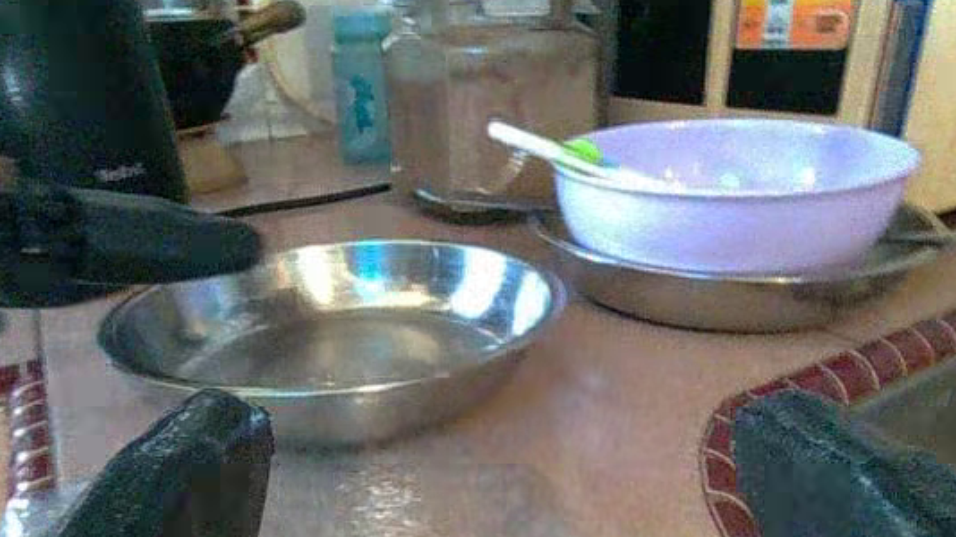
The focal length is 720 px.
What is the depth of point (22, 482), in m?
0.225
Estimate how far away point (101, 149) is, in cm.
38.6
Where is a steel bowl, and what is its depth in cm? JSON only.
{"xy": [332, 324], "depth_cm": 31.7}
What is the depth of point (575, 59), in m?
0.435
